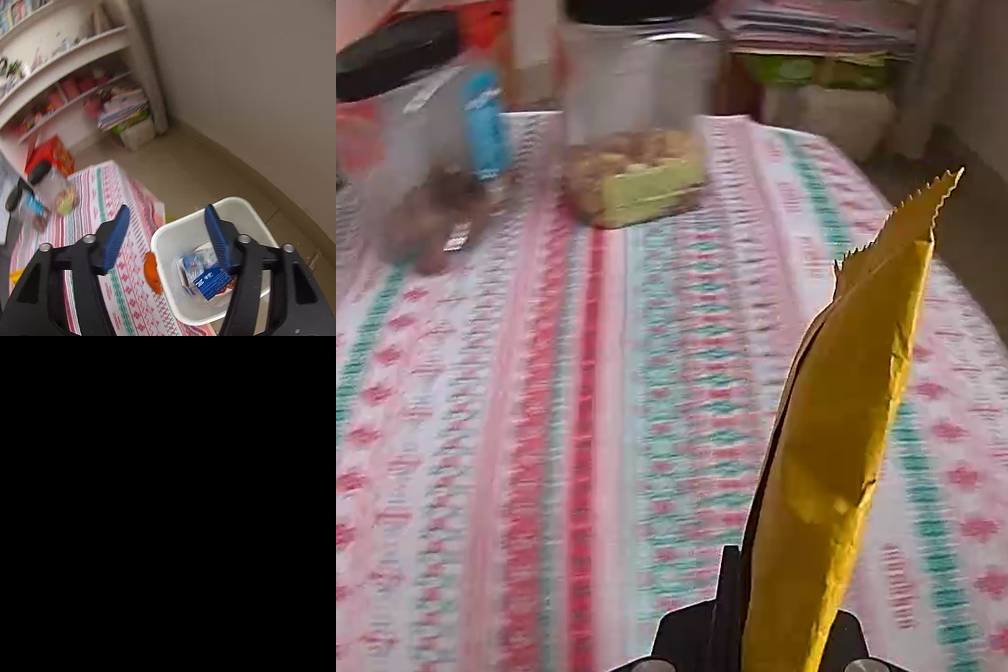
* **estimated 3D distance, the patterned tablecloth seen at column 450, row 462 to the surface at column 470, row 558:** 5.4cm
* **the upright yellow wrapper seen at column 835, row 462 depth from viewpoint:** 6.9cm
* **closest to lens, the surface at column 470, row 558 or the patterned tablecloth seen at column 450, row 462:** the surface at column 470, row 558
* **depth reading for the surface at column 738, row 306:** 33.6cm
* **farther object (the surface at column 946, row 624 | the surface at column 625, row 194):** the surface at column 625, row 194
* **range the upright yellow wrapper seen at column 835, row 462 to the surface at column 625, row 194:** 33.3cm
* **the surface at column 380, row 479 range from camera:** 25.7cm
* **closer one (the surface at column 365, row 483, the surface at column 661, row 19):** the surface at column 365, row 483
